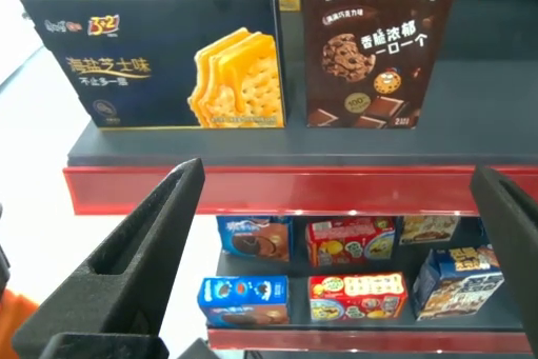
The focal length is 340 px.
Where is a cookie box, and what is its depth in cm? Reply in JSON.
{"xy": [367, 58], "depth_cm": 25.0}
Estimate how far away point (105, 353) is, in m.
0.063
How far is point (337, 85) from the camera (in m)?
0.267
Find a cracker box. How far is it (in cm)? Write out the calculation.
Position in the image: (173, 63)
Edge pixels: (60, 64), (282, 64)
Span in pixels = 282 - 60 = 222 px
Real span ~ 16.9 cm
Distance = focal length * real span / span in pixels = 340 * 16.9 / 222 = 25.9 cm
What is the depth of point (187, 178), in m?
0.114
